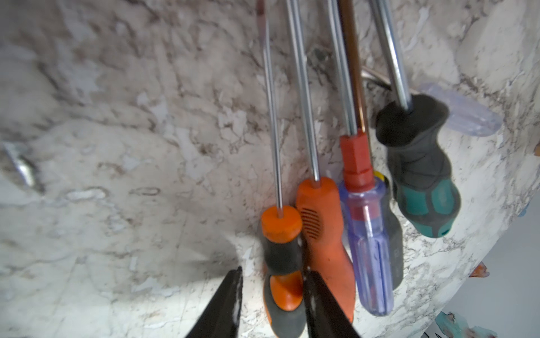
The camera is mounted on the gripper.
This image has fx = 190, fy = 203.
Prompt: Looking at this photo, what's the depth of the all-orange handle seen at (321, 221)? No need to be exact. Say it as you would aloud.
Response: three inches

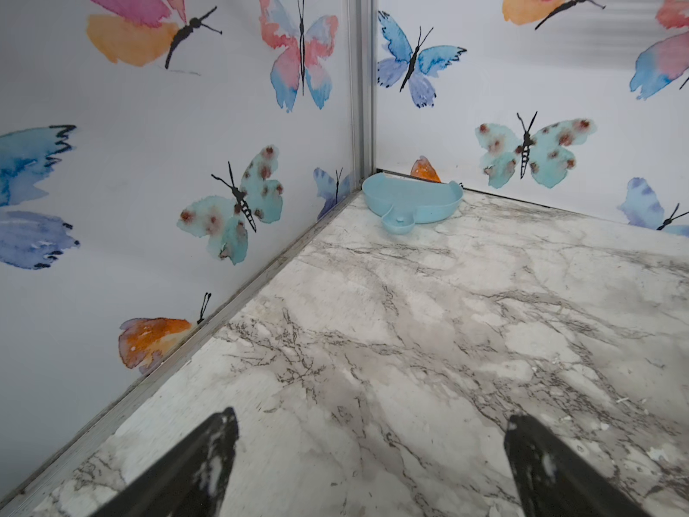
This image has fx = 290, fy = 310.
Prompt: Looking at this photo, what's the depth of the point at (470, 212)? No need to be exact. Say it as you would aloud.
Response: sixteen inches

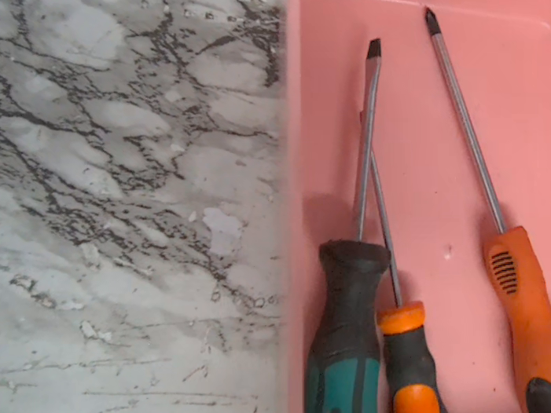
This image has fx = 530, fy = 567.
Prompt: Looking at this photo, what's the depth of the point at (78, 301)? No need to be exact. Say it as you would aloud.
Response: eight inches

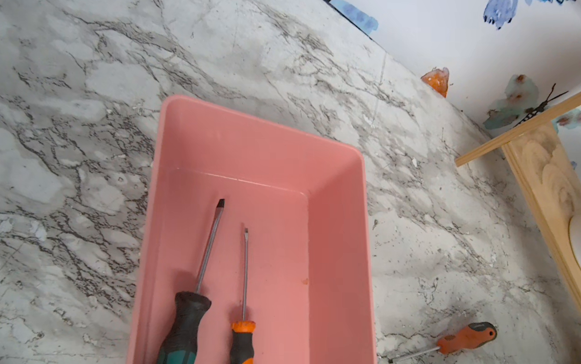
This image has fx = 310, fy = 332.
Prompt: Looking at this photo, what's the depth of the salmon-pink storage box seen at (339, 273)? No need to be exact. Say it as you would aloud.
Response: ten inches

